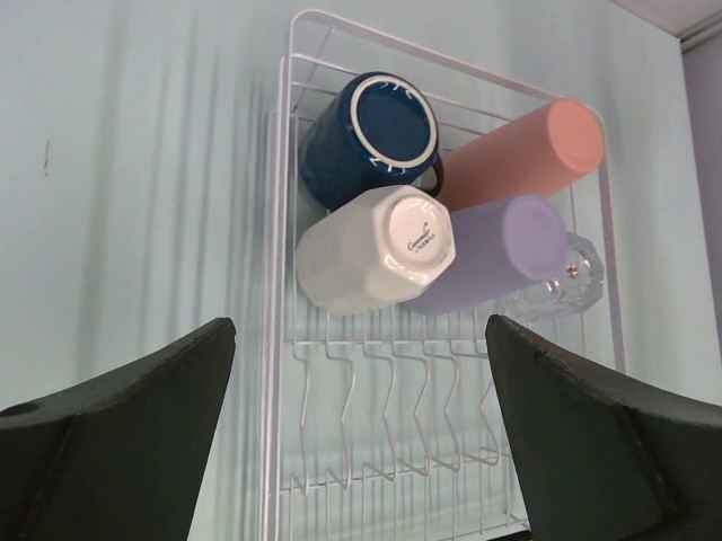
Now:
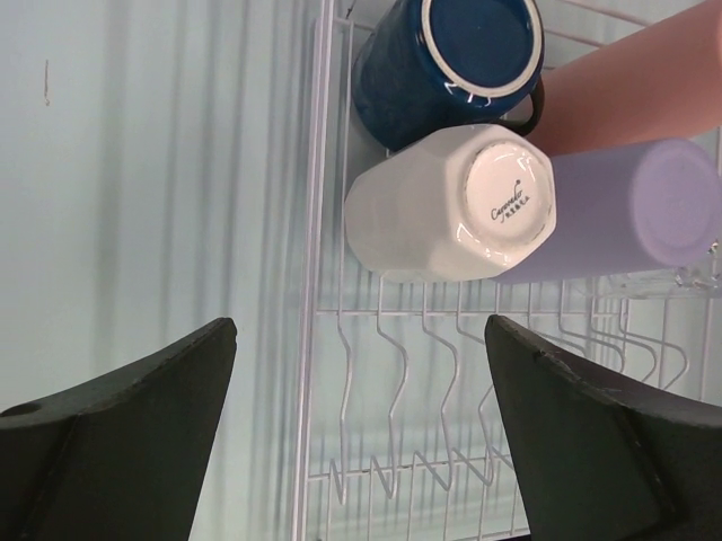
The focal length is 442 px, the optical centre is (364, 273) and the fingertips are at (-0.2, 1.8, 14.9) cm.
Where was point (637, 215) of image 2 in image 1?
[509, 245]
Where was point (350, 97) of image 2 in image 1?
[297, 172]
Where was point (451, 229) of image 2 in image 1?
[381, 258]
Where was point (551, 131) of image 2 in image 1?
[452, 195]
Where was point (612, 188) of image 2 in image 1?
[490, 227]
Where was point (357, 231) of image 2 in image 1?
[306, 273]
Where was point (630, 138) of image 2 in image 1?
[502, 196]
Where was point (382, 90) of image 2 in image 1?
[324, 165]
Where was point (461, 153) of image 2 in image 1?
[384, 204]
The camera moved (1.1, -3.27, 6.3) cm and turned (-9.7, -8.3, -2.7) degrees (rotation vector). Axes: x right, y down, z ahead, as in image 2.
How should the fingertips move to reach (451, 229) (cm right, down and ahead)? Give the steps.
Same point in image 1: (381, 258)
Lens distortion: small
Without the rotation = (381, 258) rotated by (9.7, 8.3, 2.7) degrees = (450, 183)
Shift in y = 183 − 229 = -46 px
Pixels from centre = 183 − 273 = -90 px
Depth = (focal length × move down − pixels from centre × move ahead) / shift = (442 × (-3.27) − (-90) × 6.3) / (-46) = (-1445.34 − (-567)) / (-46) = -878.34 / (-46) = 19.1 cm
Right of the camera = (x − centre x) × depth / focal length = (451 − 364) × 19.1 / 442 = 3.8 cm
Down from the camera = (y − centre y) × depth / focal length = (229 − 273) × 19.1 / 442 = -1.9 cm
From the fingertips = (right, down, depth) − fingertips = (3.8, -1.9, 19.1) − (-0.2, 1.8, 14.9) = (4.0, -3.7, 4.2) cm
Between the fingers? no
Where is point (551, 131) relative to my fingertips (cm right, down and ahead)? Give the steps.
Same point in image 1: (452, 195)
Lens distortion: small, but the parallax is too slight for a reliable depth
Depth by eye ≈ 31.3 cm
Right of the camera ≈ 13.3 cm
Down from the camera ≈ -10.2 cm
From the fingertips = (right, down, depth) − fingertips = (13.3, -10.2, 31.3) − (-0.2, 1.8, 14.9) = (13.5, -12.0, 16.4) cm
Between the fingers? no
